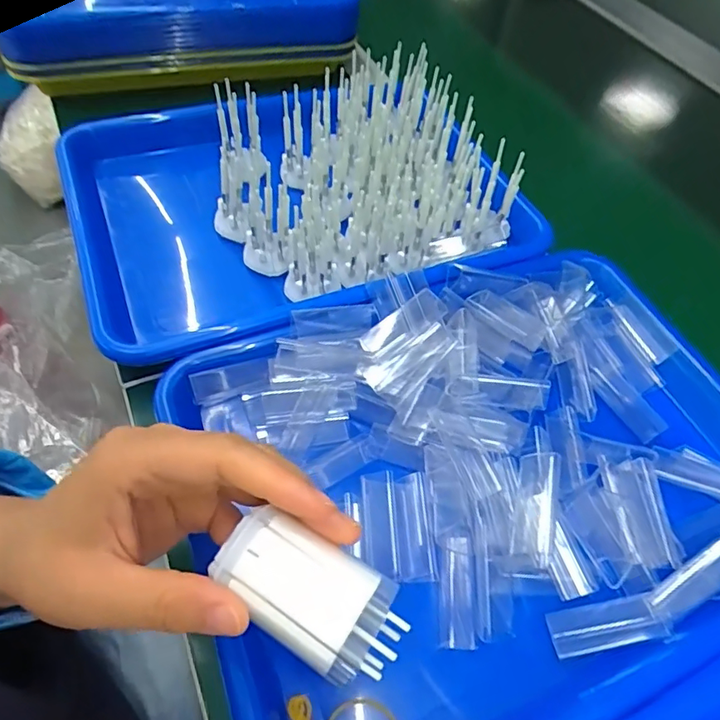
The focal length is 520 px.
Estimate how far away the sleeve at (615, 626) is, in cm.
25.6
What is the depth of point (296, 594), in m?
0.177
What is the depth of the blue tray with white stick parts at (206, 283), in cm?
41.3
